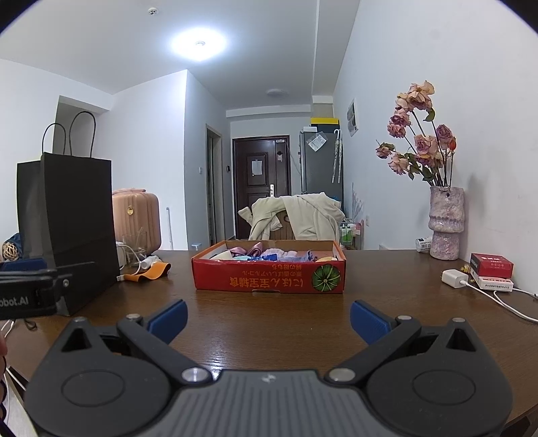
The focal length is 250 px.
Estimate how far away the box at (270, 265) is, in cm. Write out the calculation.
True span ≈ 31.9 cm
Edge pixels: (192, 264), (345, 267)
Span in the image = sqrt((345 - 192)^2 + (267 - 264)^2) = 153 px
Depth = focal length * true span / span in the image = 250 * 31.9 / 153 = 52.1 cm
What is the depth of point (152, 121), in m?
2.74
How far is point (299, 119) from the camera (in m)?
4.51
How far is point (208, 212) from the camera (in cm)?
383.4
